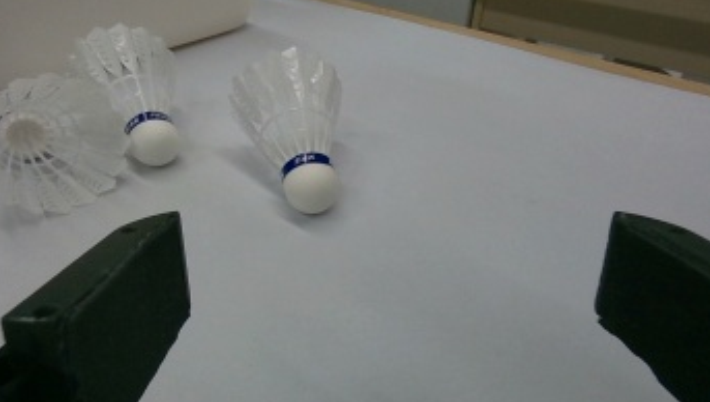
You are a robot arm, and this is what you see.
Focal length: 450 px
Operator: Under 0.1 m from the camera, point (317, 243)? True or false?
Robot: False
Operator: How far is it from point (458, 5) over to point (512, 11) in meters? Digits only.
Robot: 0.17
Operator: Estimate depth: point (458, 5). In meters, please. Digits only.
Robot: 1.45
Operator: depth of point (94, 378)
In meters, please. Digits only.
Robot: 0.06
